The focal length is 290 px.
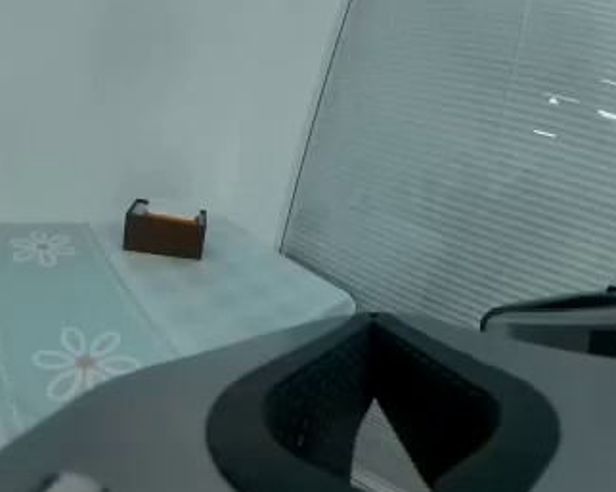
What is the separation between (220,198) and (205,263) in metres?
0.363

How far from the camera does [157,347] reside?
1.603 ft

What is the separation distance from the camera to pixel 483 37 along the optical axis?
499 mm

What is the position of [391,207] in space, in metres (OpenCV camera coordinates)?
(0.216, -0.097, 0.733)

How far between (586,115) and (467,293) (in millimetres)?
510

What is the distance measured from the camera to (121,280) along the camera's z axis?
0.608 metres

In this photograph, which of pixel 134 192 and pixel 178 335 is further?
pixel 134 192

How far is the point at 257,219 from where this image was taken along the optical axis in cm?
102.1

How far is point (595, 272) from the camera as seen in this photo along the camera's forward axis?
444 millimetres

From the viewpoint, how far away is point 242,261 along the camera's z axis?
2.779 ft

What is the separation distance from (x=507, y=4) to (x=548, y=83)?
245 millimetres

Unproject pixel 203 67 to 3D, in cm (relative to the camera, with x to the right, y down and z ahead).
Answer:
(-34.9, -52.6, 79.2)

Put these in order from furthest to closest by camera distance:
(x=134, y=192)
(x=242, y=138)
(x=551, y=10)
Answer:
(x=242, y=138), (x=134, y=192), (x=551, y=10)

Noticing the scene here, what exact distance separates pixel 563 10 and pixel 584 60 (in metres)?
0.147

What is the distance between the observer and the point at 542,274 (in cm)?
52.1

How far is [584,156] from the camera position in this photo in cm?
41.9

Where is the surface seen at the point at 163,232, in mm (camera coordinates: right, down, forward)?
(-361, -23, 725)

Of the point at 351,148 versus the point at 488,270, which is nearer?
the point at 488,270

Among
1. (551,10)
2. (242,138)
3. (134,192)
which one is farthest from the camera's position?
(242,138)

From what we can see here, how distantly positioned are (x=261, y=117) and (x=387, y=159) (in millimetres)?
498

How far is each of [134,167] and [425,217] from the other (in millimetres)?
814

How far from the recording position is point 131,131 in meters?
0.732

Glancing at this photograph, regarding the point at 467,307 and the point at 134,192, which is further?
the point at 134,192
